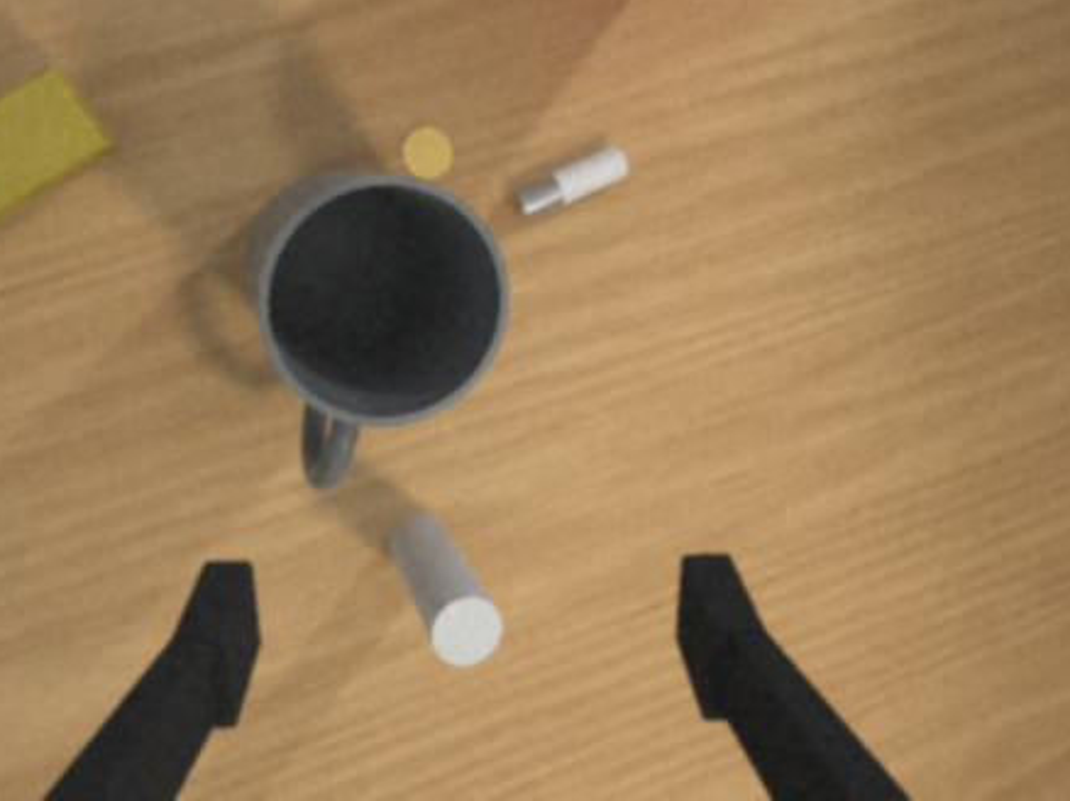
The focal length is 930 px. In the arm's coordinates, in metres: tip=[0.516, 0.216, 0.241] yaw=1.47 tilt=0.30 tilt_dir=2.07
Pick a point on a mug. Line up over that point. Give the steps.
Mug: at (372, 304)
Going straight down, the gripper lands at: (334, 369)
Gap right in the image ≈ 0.016 m
Gap up in the image ≈ 0.029 m
Image right, in the arm's axes = (cos(yaw), sin(yaw)) = (cos(1.47), sin(1.47)) = (0.101, 0.995)
Image up, in the arm's axes = (-sin(yaw), cos(yaw)) = (-0.995, 0.101)
Move = gap right · image right + gap up · image up = 0.016 · (0.101, 0.995) + 0.029 · (-0.995, 0.101) = (-0.027, 0.019) m
New position = tip + move = (0.516, 0.216) + (-0.027, 0.019) = (0.489, 0.235) m
Distance to move = √((-0.027)² + 0.019²) = 0.033 m
Already lined up (within 0.02 m)? 0.033 ≥ 0.02, so no
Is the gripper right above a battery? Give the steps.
Battery: at (570, 184)
Going straight down, the gripper lands at: (334, 369)
Gap right in the image ≈ 0.101 m
Gap up in the image ≈ 0.077 m
Image right, in the arm's axes = (cos(yaw), sin(yaw)) = (cos(1.47), sin(1.47)) = (0.101, 0.995)
Image up, in the arm's axes = (-sin(yaw), cos(yaw)) = (-0.995, 0.101)
Move = gap right · image right + gap up · image up = 0.101 · (0.101, 0.995) + 0.077 · (-0.995, 0.101) = (-0.066, 0.108) m
New position = tip + move = (0.516, 0.216) + (-0.066, 0.108) = (0.450, 0.324) m
Distance to move = √((-0.066)² + 0.108²) = 0.127 m
Lined up (within 0.02 m)? 0.127 ≥ 0.02, so no
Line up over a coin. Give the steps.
Coin: at (426, 152)
Going straight down, the gripper lands at: (334, 369)
Gap right in the image ≈ 0.041 m
Gap up in the image ≈ 0.091 m
Image right, in the arm's axes = (cos(yaw), sin(yaw)) = (cos(1.47), sin(1.47)) = (0.101, 0.995)
Image up, in the arm's axes = (-sin(yaw), cos(yaw)) = (-0.995, 0.101)
Move = gap right · image right + gap up · image up = 0.041 · (0.101, 0.995) + 0.091 · (-0.995, 0.101) = (-0.086, 0.050) m
New position = tip + move = (0.516, 0.216) + (-0.086, 0.050) = (0.430, 0.266) m
Distance to move = √((-0.086)² + 0.050²) = 0.099 m
Already lined up (within 0.02 m)? 0.099 ≥ 0.02, so no
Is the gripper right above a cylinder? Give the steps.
Cylinder: at (445, 592)
Going straight down, the gripper lands at: (334, 369)
Gap right in the image ≈ 0.029 m
Gap up in the image ≈ -0.070 m
Image right, in the arm's axes = (cos(yaw), sin(yaw)) = (cos(1.47), sin(1.47)) = (0.101, 0.995)
Image up, in the arm's axes = (-sin(yaw), cos(yaw)) = (-0.995, 0.101)
Move = gap right · image right + gap up · image up = 0.029 · (0.101, 0.995) + (-0.070) · (-0.995, 0.101) = (0.073, 0.022) m
New position = tip + move = (0.516, 0.216) + (0.073, 0.022) = (0.589, 0.238) m
Distance to move = √(0.073² + 0.022²) = 0.076 m
Lined up (within 0.02 m)? 0.076 ≥ 0.02, so no
